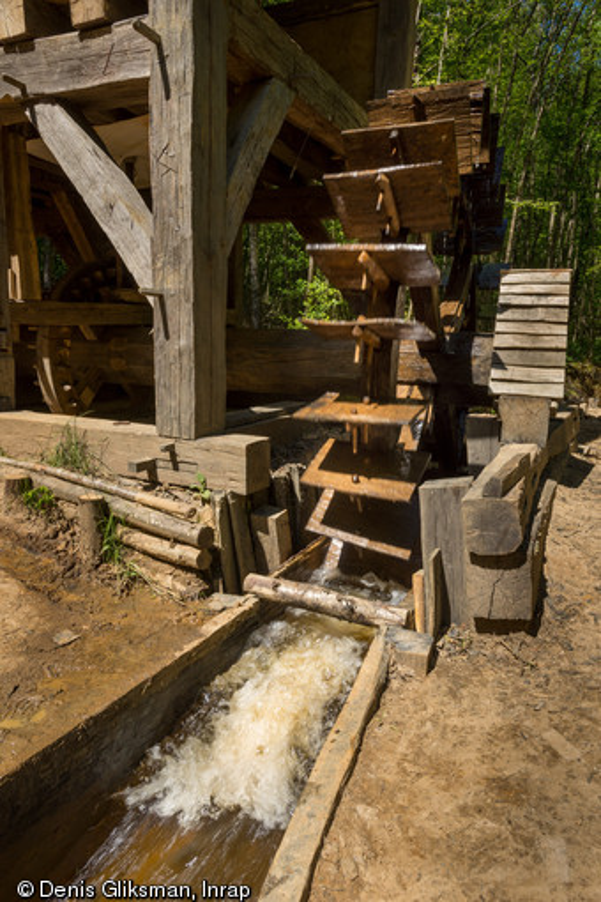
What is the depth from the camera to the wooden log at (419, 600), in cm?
319.5
